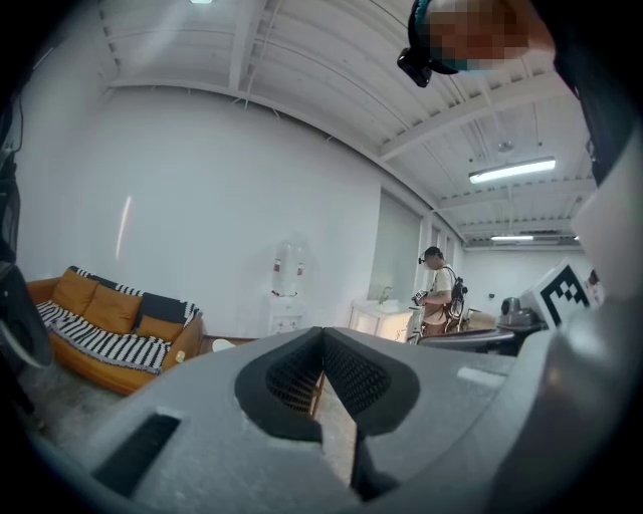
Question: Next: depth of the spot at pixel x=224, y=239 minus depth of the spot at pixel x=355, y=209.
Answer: about -68.0 cm

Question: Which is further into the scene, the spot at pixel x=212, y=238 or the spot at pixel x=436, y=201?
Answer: the spot at pixel x=436, y=201

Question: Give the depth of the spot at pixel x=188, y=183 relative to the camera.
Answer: about 99.8 cm

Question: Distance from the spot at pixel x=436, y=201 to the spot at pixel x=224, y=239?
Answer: about 389.9 cm

